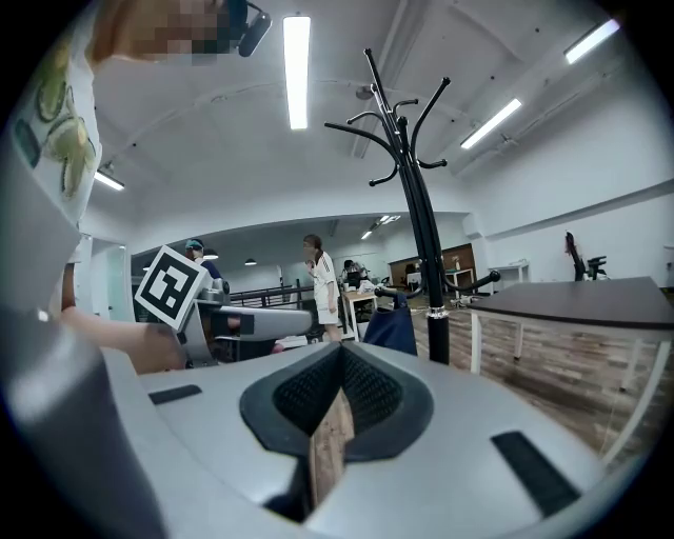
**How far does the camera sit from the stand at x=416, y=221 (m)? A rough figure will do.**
0.34 m

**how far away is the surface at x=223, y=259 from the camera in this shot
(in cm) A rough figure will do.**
393 cm

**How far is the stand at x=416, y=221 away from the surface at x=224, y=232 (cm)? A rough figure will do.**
291 cm

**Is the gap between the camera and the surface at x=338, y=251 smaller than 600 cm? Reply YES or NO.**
YES

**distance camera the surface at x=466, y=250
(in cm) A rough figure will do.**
335 cm

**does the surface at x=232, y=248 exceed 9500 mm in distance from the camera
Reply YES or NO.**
NO

